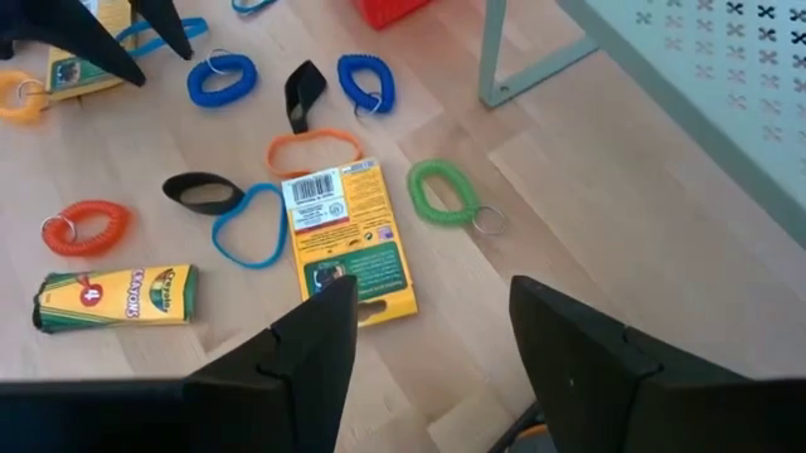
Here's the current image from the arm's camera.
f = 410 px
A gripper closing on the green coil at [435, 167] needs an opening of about 4.5 centimeters.
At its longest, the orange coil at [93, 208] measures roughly 6.0 centimeters.
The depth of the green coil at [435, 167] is 29.4 centimeters.
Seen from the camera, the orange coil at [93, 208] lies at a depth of 30.0 centimeters.
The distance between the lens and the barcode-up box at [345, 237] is 27.2 centimeters.
